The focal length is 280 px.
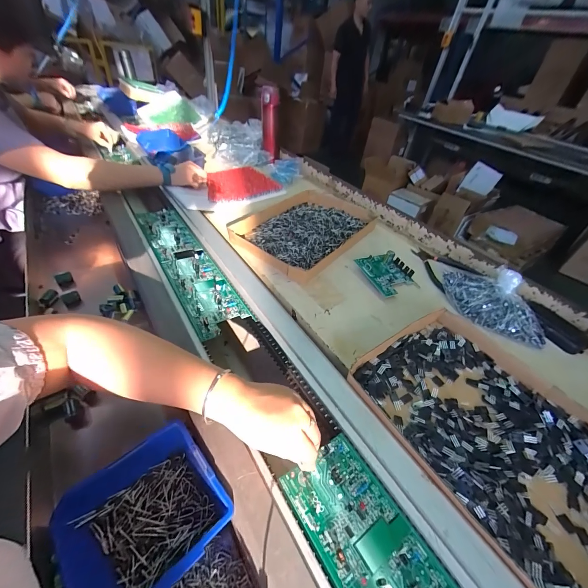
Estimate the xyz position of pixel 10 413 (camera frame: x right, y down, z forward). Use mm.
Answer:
(-237, 100, 232)

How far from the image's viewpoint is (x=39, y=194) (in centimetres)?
77.8

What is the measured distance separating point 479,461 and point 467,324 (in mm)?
218

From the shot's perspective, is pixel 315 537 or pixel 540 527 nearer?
pixel 315 537

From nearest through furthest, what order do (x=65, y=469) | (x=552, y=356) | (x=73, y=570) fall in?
(x=73, y=570), (x=65, y=469), (x=552, y=356)

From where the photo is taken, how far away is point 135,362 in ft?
1.01

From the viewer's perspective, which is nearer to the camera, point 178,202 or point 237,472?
point 237,472

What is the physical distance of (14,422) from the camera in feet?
0.77

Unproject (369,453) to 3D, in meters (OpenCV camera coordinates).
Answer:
(0.088, 0.186, 0.325)

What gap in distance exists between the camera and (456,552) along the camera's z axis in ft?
0.86

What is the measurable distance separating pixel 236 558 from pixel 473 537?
0.766 feet

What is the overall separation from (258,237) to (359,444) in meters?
0.48

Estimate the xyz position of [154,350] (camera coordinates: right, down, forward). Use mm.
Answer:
(-158, 64, 314)

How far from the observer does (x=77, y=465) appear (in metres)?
0.35

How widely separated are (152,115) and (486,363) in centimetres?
195.3

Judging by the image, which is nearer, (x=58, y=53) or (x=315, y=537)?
(x=315, y=537)

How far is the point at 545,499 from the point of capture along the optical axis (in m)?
0.31

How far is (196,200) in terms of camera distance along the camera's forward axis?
2.519ft

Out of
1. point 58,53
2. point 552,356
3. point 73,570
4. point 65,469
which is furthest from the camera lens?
point 58,53

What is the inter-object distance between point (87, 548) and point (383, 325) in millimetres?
468

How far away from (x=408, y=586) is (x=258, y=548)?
5.47 inches

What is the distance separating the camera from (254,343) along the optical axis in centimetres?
56.2

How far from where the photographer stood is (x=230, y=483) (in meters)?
0.28
